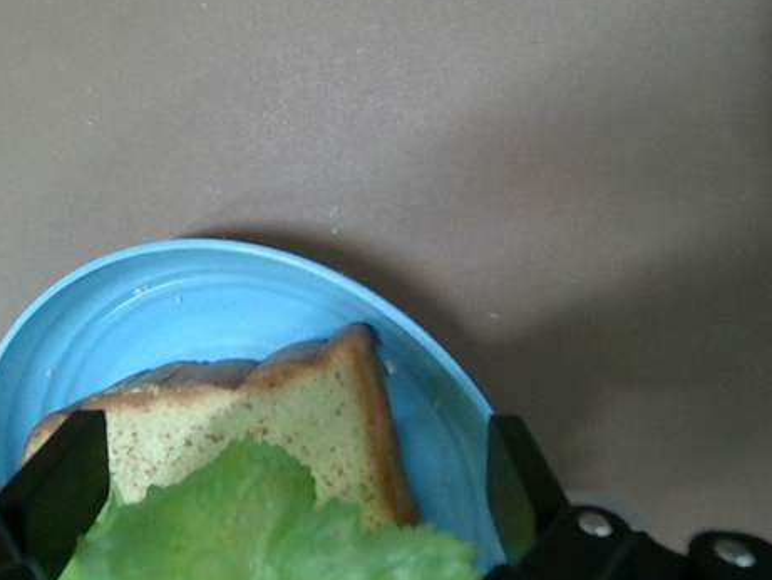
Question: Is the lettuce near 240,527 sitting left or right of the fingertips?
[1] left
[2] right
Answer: 1

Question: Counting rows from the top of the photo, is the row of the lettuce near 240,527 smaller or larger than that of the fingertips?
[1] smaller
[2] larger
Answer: 2

